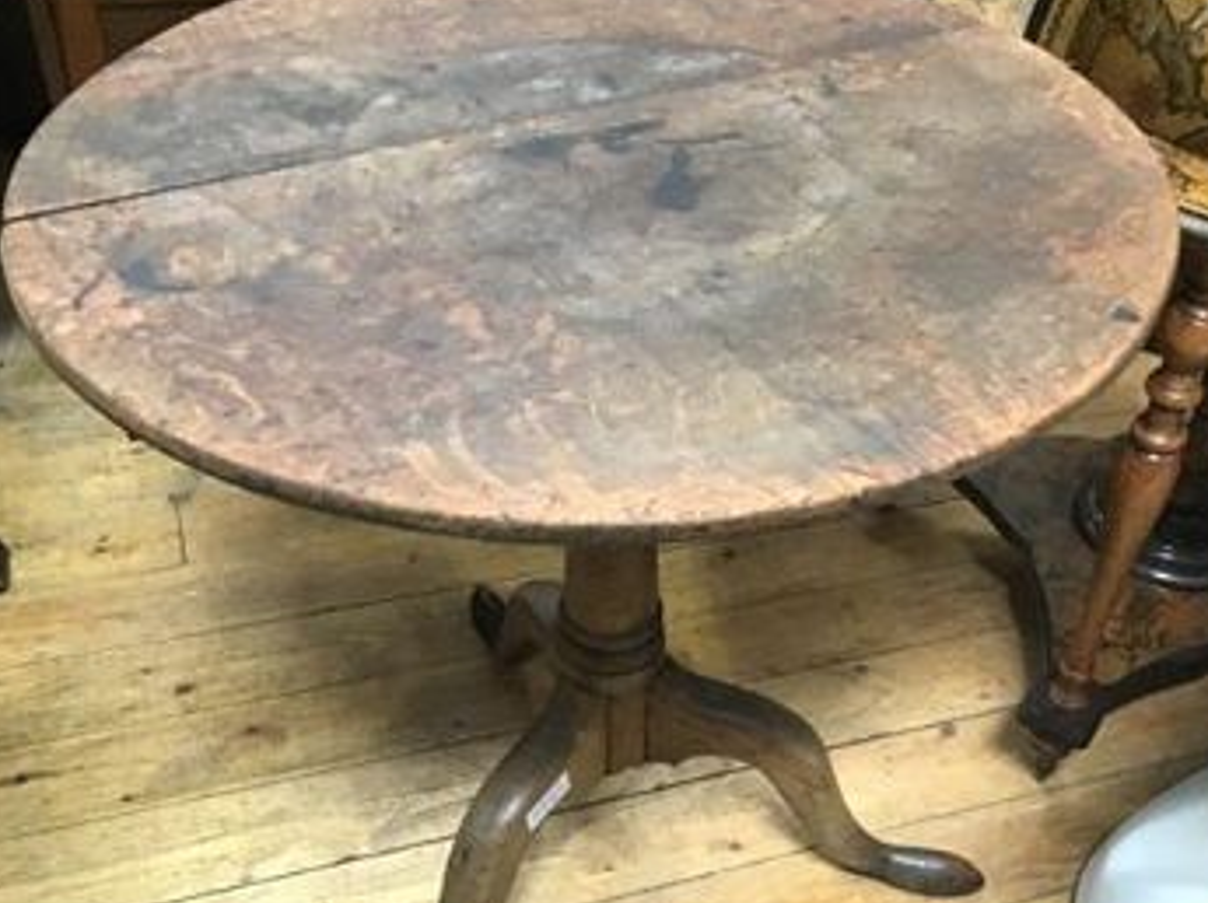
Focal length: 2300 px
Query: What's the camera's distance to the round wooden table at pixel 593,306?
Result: Around 1.44 metres.
